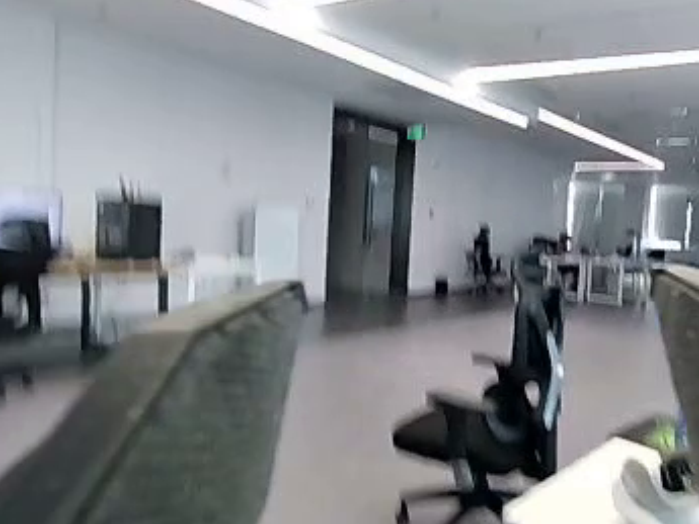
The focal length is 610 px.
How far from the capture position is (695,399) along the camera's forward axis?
0.249 ft

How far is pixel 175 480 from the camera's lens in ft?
0.215

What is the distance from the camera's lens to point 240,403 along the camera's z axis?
79 millimetres

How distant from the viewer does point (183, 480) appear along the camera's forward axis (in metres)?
0.067

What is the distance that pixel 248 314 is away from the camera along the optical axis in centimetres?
8.3

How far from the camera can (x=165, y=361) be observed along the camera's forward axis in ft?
0.227

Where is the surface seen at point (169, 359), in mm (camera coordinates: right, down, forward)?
(-19, 11, 70)

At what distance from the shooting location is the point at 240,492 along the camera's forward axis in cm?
7.8

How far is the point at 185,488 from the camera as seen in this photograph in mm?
67

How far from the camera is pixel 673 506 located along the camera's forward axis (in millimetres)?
713
